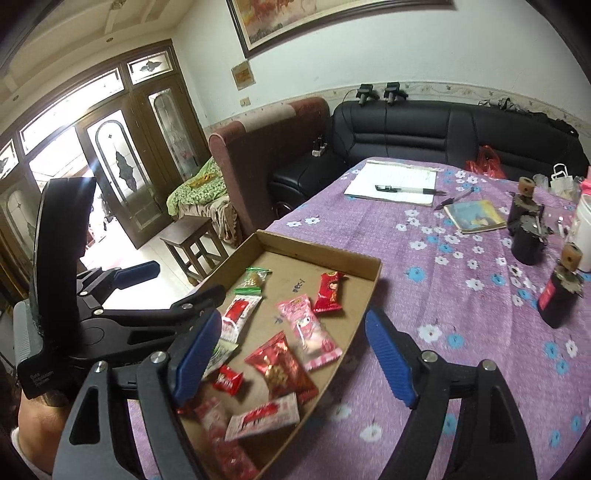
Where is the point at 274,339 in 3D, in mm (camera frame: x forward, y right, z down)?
(223, -21, 95)

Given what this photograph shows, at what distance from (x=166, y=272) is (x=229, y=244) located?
682mm

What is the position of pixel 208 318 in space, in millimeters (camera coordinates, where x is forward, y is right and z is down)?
(101, -41, 34)

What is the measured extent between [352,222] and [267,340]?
0.25 metres

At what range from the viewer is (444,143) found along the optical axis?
0.97 m

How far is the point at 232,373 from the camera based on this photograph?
210 millimetres

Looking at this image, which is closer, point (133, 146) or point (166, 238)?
point (166, 238)

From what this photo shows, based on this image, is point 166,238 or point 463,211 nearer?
point 463,211

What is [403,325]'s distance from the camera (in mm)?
220

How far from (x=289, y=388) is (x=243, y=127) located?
128.8cm

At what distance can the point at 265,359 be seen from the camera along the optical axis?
0.675 feet

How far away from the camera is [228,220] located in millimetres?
1545

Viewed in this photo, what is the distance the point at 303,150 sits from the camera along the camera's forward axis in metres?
1.50

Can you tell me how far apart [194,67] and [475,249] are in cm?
345.3

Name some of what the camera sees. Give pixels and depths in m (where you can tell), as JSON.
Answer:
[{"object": "red packet", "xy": [330, 292], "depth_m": 0.262}, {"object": "small book", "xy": [475, 218], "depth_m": 0.301}, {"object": "pink packet", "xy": [308, 329], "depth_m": 0.228}, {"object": "green-ended packet", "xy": [253, 279], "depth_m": 0.316}, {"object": "pen", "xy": [406, 189], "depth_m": 0.419}, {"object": "shallow cardboard tray", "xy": [368, 291]}]

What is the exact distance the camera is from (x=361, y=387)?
0.602 ft

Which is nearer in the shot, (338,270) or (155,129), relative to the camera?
(338,270)

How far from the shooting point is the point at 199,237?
1.25 metres
